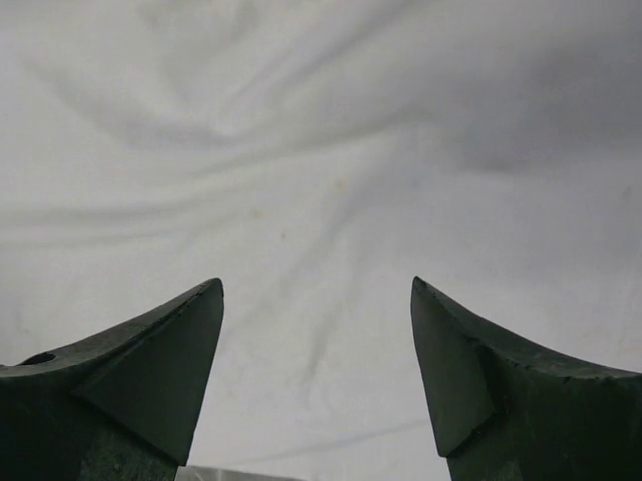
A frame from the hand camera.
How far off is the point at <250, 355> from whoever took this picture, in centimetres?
Around 27.6 centimetres
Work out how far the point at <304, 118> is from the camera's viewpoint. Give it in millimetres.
Around 194 millimetres
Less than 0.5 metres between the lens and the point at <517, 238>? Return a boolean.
True
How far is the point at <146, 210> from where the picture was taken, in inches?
Around 9.3 inches
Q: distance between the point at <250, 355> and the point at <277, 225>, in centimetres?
Around 10.6 centimetres
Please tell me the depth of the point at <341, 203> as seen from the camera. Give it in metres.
Around 0.211 metres
